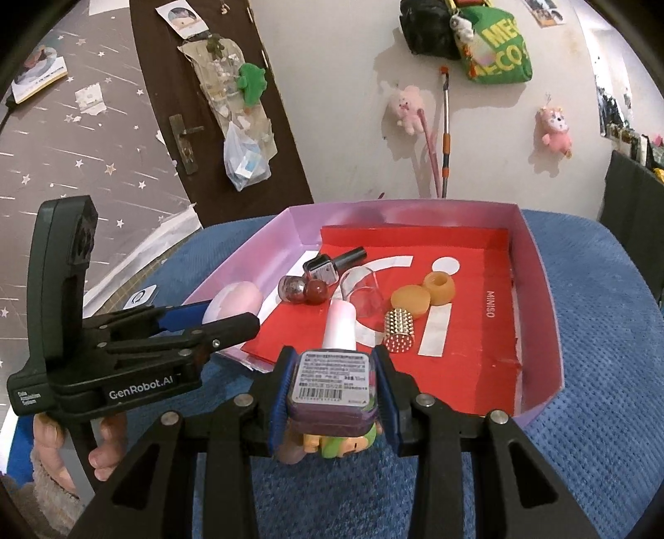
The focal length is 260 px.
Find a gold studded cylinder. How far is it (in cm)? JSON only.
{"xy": [399, 332], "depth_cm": 19.8}
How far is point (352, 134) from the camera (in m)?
1.198
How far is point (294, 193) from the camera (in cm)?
141.1
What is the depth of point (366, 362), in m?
0.104
